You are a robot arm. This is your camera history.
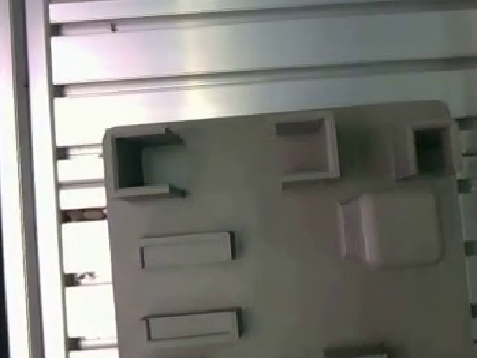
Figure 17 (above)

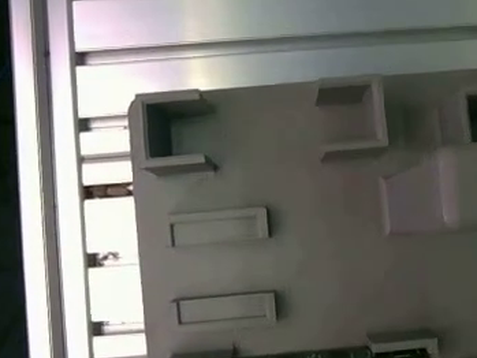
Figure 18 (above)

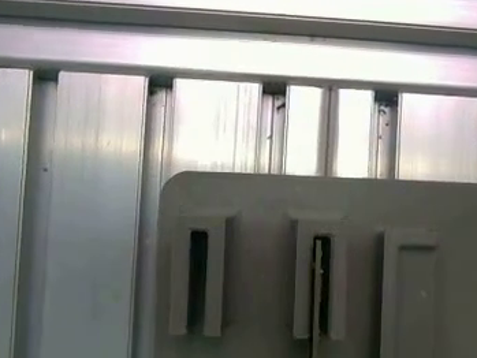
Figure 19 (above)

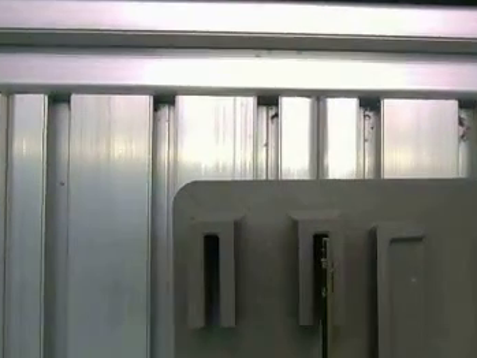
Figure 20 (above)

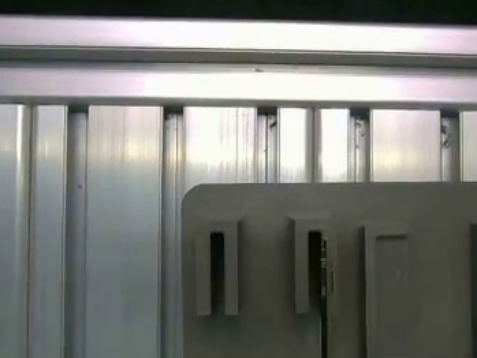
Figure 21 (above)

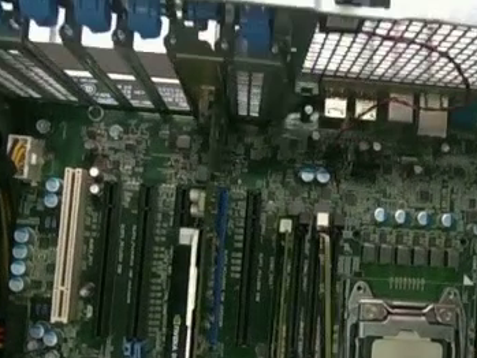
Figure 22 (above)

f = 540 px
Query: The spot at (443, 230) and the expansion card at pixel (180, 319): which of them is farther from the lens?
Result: The spot at (443, 230).
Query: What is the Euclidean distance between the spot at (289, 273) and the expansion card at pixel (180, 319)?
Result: 0.088 metres.
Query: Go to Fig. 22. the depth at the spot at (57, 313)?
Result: 0.303 metres.
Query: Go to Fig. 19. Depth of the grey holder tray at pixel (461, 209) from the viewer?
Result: 0.178 metres.
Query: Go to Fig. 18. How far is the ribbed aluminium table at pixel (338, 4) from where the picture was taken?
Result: 0.324 metres.
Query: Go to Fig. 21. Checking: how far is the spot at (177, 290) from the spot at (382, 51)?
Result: 0.135 metres.
